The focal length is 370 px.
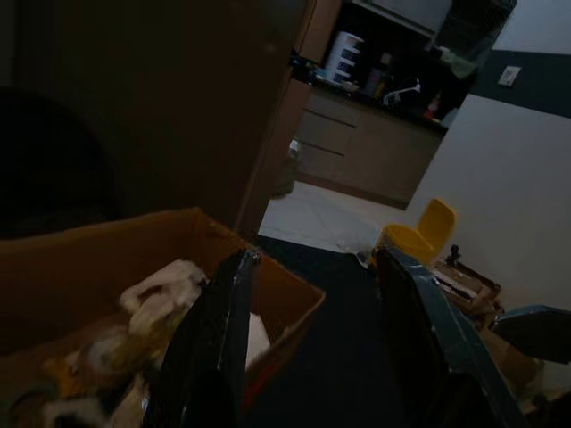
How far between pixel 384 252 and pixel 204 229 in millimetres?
588

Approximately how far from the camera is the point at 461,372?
6.4 cm

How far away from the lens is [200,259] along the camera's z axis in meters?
0.674

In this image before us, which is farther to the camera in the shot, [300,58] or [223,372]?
[300,58]

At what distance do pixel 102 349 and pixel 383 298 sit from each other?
1.373 feet

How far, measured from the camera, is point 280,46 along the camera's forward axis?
2.283ft

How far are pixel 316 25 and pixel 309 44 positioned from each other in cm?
3.5

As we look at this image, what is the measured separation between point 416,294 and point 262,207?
75.1 centimetres

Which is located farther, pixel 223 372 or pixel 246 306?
pixel 246 306

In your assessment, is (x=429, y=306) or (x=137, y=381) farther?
(x=137, y=381)

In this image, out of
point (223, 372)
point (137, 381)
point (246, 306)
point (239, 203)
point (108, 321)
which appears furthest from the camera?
point (239, 203)

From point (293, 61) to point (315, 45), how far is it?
2.07 inches

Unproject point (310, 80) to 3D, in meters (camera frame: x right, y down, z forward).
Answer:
(0.037, -0.263, 0.734)

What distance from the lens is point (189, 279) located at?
0.489m

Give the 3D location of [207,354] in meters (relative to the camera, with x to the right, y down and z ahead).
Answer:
(-0.016, 0.027, 0.069)

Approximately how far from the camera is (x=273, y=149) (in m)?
0.777

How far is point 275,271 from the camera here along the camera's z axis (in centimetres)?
60.0

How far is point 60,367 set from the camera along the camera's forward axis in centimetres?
43.4

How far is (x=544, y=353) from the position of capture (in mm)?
197

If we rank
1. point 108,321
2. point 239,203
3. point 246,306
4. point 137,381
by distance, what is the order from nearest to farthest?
point 246,306 → point 137,381 → point 108,321 → point 239,203

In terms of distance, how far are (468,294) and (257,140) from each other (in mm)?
954

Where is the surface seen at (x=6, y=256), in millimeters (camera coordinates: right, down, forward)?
(-321, 51, 407)

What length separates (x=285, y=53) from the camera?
0.702 m
